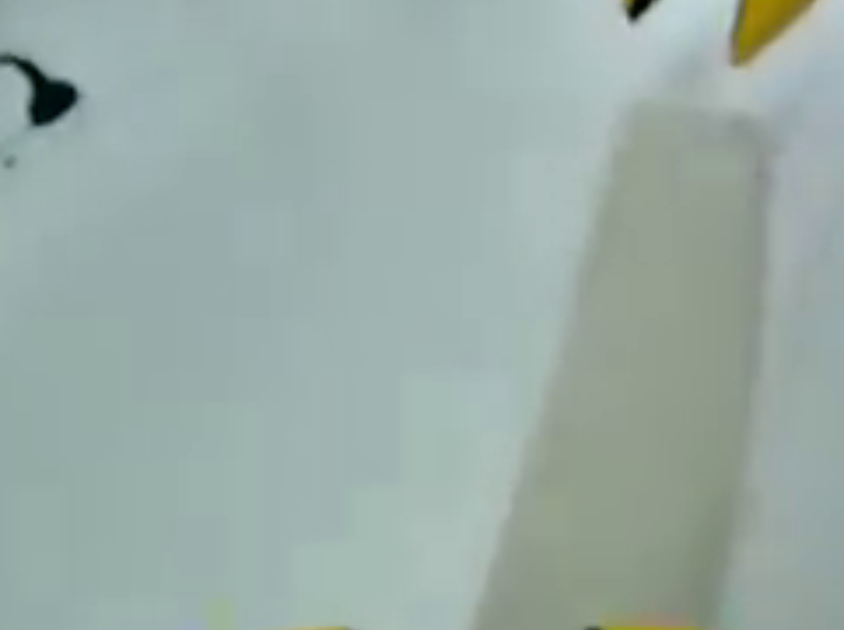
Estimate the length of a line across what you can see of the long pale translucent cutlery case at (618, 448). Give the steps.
True size ≈ 6.1 cm
Edges: (538, 424), (739, 485)
Size in the image = √((739 - 538)² + (485 - 424)²) = 210 px
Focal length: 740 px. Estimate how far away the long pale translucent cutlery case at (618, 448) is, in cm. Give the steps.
Depth = focal length · true size / size in the image = 740 · 6.1 / 210 = 21.5 cm
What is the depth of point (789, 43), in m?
0.33
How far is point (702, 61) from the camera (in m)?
0.33
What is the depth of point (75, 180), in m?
0.34
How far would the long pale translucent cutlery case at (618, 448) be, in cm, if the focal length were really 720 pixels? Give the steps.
Depth = focal length · true size / size in the image = 720 · 6.1 / 210 = 20.9 cm
